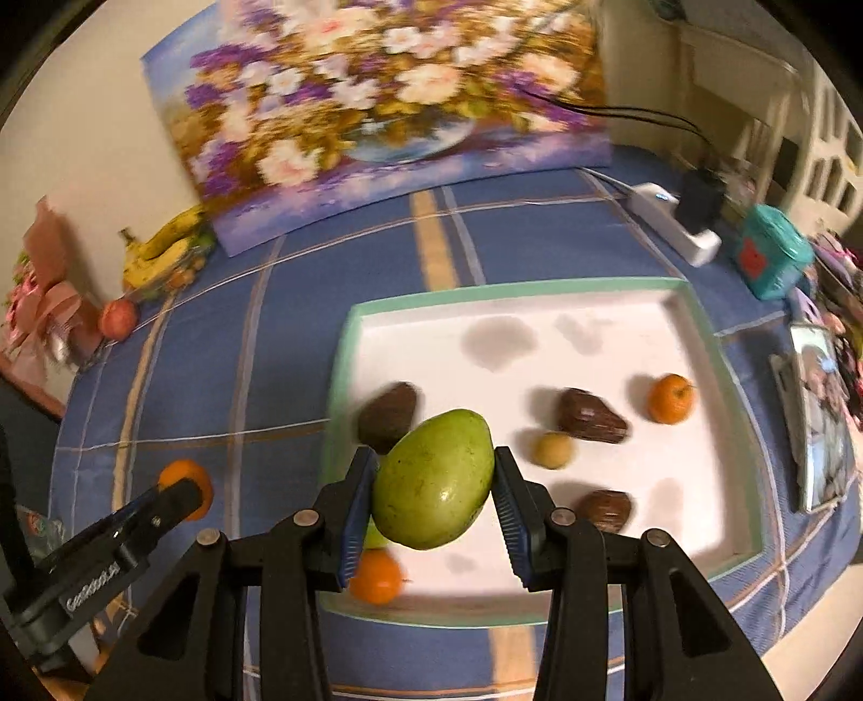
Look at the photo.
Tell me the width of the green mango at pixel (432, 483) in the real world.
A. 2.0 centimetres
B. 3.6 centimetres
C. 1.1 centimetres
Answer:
B
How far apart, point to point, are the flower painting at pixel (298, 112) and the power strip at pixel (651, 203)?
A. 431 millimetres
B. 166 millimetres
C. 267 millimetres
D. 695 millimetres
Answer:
A
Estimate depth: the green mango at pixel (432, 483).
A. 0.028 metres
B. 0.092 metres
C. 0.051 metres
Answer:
B
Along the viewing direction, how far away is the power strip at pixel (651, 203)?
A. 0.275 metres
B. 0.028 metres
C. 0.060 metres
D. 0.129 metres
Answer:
A
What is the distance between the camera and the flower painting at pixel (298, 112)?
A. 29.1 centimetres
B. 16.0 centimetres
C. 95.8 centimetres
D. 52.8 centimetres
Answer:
A
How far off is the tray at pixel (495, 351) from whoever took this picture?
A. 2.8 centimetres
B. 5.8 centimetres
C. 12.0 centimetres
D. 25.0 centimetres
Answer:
D
